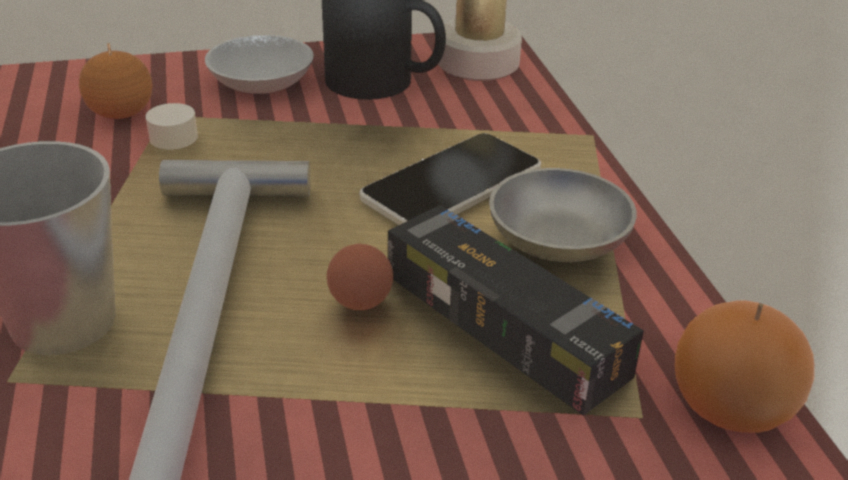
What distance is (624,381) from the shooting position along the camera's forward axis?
56.7cm

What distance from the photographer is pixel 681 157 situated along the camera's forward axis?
2519 mm

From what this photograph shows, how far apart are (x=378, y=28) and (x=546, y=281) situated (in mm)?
338

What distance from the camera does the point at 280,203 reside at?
723 mm

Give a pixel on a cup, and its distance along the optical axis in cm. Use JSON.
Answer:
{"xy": [55, 249], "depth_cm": 53.1}

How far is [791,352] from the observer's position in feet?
1.66

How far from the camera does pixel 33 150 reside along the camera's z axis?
0.58 m

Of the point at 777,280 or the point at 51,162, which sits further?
the point at 777,280

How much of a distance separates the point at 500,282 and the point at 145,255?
254mm

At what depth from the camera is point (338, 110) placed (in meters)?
0.85

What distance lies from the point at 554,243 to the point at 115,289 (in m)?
0.30

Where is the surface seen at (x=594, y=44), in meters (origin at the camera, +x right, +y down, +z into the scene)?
(0.552, -0.633, 3.100)

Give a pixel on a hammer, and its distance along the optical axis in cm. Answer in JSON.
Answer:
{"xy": [204, 295], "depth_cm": 59.2}

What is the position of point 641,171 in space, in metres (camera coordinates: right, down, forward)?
(0.558, -0.176, 2.457)

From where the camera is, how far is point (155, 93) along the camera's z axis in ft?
2.85

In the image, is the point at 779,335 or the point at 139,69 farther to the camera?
the point at 139,69

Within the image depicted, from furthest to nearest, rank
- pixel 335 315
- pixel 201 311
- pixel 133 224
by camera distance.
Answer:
pixel 133 224
pixel 335 315
pixel 201 311

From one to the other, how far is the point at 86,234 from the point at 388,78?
38.2 cm

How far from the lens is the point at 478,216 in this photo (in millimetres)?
714
